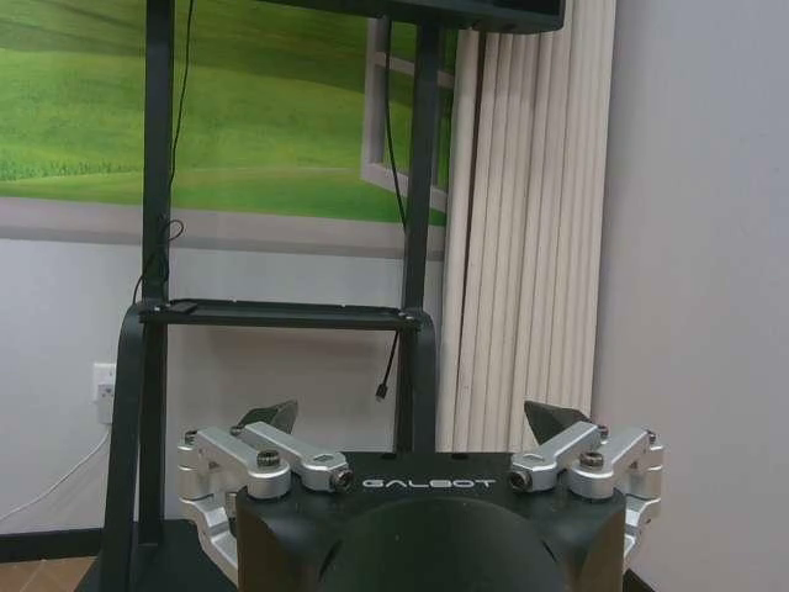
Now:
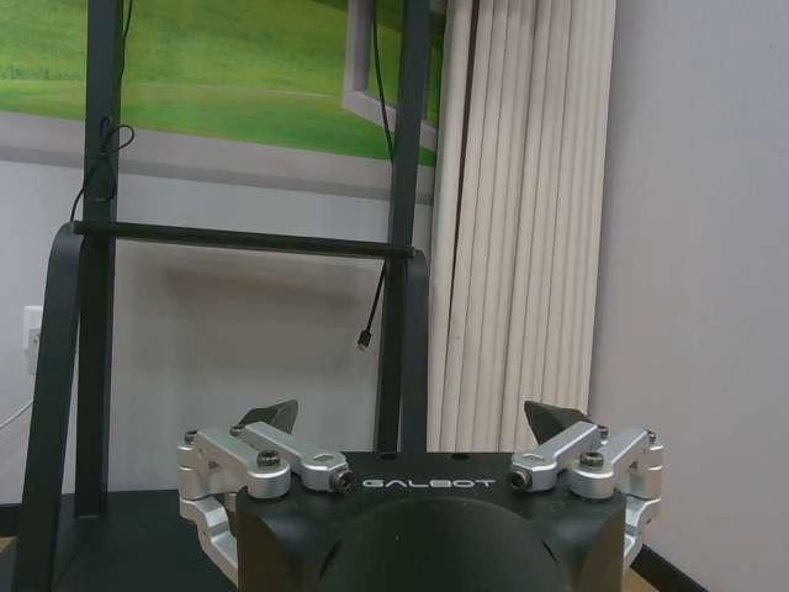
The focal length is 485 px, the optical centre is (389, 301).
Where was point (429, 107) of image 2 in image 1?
[439, 173]
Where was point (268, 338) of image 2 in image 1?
[298, 384]
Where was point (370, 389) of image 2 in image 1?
[390, 426]
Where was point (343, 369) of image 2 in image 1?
[365, 409]
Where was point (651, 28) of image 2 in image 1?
[643, 100]
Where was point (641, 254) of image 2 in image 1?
[635, 308]
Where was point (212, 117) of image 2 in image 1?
[247, 195]
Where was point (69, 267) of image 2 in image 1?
[135, 348]
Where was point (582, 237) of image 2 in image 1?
[581, 290]
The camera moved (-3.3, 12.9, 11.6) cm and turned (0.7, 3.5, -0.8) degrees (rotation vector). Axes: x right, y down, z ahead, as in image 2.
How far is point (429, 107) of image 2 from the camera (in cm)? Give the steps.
Match in image 1: (439, 173)
Lens distortion: small
With the camera's turn undone = (439, 173) rotated by (-0.7, -3.5, 0.8) degrees = (411, 180)
Parallax in y = 180 - 107 = 73 px
Pixels from centre = 180 - 301 = -121 px
Depth = (focal length · move down - pixels from centre · move ahead) / parallax = (485 · 12.9 - (-121) · 11.6) / 73 = (6256.5 - (-1403.6)) / 73 = 7660.1 / 73 = 104.9 cm
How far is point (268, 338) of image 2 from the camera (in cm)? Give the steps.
Match in image 1: (298, 384)
Lens distortion: small
With the camera's turn undone = (298, 384) rotated by (-0.7, -3.5, 0.8) degrees = (265, 390)
Parallax in y = 390 - 338 = 52 px
Pixels from centre = 390 - 301 = 89 px
Depth = (focal length · move down - pixels from centre · move ahead) / parallax = (485 · 12.9 - 89 · 11.6) / 52 = (6256.5 - 1032.4) / 52 = 5224.1 / 52 = 100.5 cm
